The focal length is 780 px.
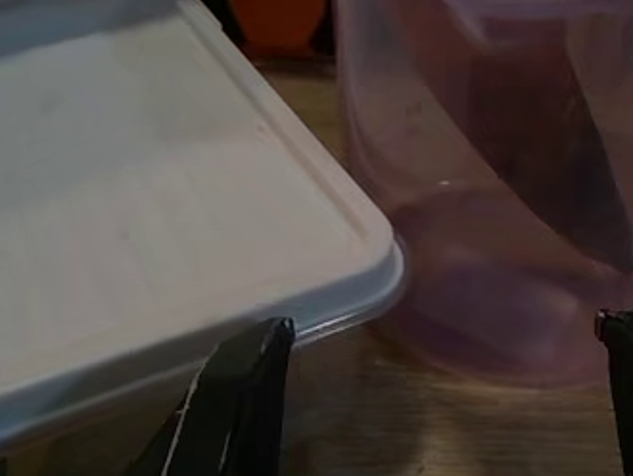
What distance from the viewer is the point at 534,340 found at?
18.3 cm

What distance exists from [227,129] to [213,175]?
0.019 metres

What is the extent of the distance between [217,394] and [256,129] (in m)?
0.116

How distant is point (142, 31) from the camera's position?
0.233 meters

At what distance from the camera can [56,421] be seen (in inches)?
5.15

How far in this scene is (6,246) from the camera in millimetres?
164

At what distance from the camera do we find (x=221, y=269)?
15.5cm

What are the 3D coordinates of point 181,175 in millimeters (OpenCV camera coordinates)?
(-31, -14, 181)

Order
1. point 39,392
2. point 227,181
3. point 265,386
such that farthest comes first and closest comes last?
1. point 227,181
2. point 39,392
3. point 265,386

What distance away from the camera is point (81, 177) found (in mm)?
182

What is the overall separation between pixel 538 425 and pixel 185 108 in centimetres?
12.0

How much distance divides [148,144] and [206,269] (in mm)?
50

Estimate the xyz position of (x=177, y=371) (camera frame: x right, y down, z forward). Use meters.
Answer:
(-0.023, 0.022, 0.134)

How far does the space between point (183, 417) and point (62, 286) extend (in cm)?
7.9

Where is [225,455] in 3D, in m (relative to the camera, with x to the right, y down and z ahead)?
(-0.009, 0.021, 0.077)

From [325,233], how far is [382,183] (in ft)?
0.057

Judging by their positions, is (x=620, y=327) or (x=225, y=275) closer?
(x=620, y=327)

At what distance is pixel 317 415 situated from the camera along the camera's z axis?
0.634ft

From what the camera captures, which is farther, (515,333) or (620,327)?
(515,333)

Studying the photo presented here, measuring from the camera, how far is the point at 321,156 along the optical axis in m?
0.179

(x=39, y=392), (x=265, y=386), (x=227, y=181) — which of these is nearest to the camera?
(x=265, y=386)

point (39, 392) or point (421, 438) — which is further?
point (421, 438)

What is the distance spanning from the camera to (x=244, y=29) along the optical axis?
31.1 centimetres
